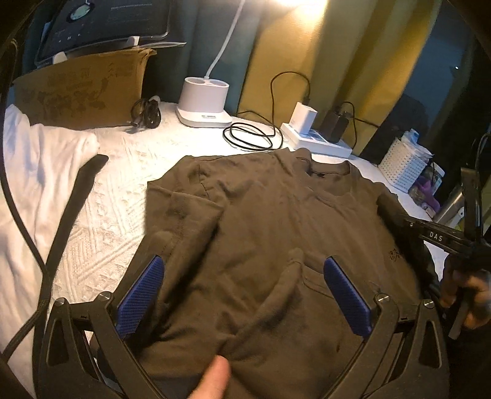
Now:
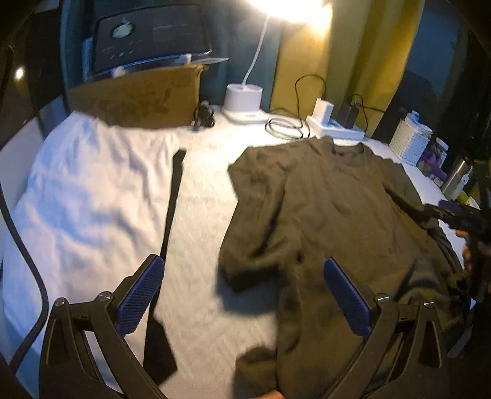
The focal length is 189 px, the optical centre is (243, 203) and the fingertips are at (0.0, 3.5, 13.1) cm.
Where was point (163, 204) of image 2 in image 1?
[47, 236]
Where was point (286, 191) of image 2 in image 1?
[224, 229]
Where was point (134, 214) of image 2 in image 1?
[19, 246]
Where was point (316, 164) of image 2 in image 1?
[282, 189]
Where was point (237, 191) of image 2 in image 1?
[146, 225]
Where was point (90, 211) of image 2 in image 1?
out of view
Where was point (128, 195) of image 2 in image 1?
[22, 218]
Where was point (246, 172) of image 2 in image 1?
[167, 196]
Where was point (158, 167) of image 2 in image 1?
[59, 180]
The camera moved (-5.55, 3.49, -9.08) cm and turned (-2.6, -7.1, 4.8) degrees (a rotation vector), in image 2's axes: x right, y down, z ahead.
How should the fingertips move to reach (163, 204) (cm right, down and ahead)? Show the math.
Match in image 1: (47, 236)
Lens distortion: too large to triangulate
Depth ≈ 19.9 cm
Right of the camera ≈ -9.0 cm
Down from the camera ≈ 0.1 cm
Offset = (right, down, depth) - fingertips = (-9.0, 0.1, 19.9) - (0.0, 3.5, 13.1) = (-9.0, -3.4, 6.8) cm
Is that point where the fingertips would close? no
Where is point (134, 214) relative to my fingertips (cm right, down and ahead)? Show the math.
Match in image 1: (19, 246)
Lens distortion: too large to triangulate
Depth ≈ 17.7 cm
Right of the camera ≈ -11.6 cm
Down from the camera ≈ 1.2 cm
Offset = (right, down, depth) - fingertips = (-11.6, 1.2, 17.7) - (0.0, 3.5, 13.1) = (-11.6, -2.3, 4.6) cm
Is that point where the fingertips would close? no
